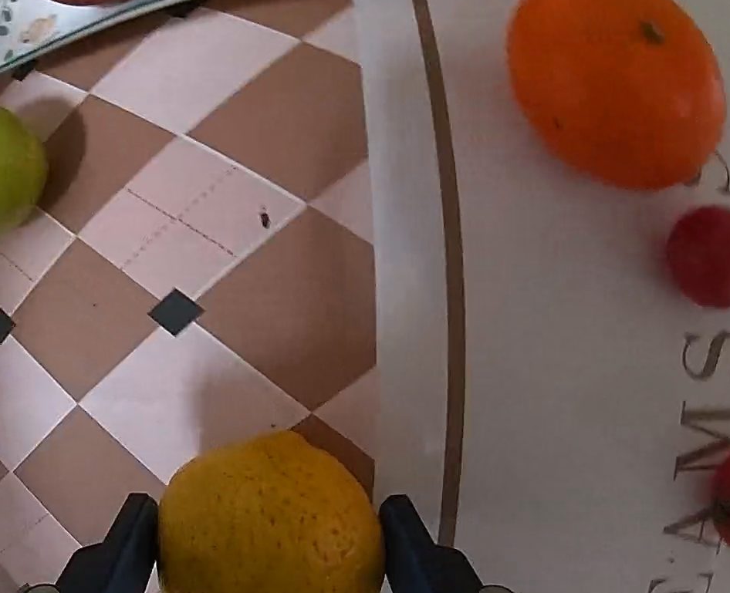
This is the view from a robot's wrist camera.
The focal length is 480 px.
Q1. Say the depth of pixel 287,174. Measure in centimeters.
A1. ~14.0 centimeters

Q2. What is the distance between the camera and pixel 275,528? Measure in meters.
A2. ~0.085 meters

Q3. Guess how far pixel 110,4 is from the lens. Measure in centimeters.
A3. ~13.7 centimeters

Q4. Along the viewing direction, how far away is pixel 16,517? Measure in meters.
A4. ~0.140 meters

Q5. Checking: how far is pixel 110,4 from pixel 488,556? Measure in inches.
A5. ~9.0 inches

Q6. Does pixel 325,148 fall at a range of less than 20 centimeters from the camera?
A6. yep

